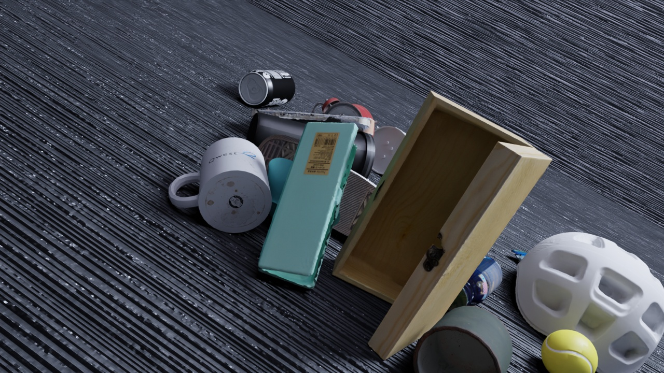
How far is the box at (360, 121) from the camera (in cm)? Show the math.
Edge pixels: (253, 109), (374, 128)
Physical size across the line of sight ~ 23.3 cm
Size in the image = sqrt((374 - 253)**2 + (128 - 109)**2) = 122 px
Focal length ~ 480 px
Depth = focal length * physical size / size in the image = 480 * 23.3 / 122 = 91.7 cm
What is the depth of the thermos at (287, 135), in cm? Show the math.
Edge pixels: (247, 133), (374, 148)
Physical size across the line of sight ~ 22.4 cm
Size in the image = sqrt((374 - 247)**2 + (148 - 133)**2) = 128 px
Depth = focal length * physical size / size in the image = 480 * 22.4 / 128 = 84.0 cm
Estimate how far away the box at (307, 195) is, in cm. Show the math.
Edge pixels: (337, 122), (285, 281)
Physical size across the line of sight ~ 18.5 cm
Size in the image = sqrt((337 - 285)**2 + (281 - 122)**2) = 167 px
Depth = focal length * physical size / size in the image = 480 * 18.5 / 167 = 53.2 cm
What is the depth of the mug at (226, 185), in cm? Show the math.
Edge pixels: (168, 189), (270, 189)
Physical size across the line of sight ~ 12.5 cm
Size in the image = 270 - 168 = 102 px
Depth = focal length * physical size / size in the image = 480 * 12.5 / 102 = 58.8 cm
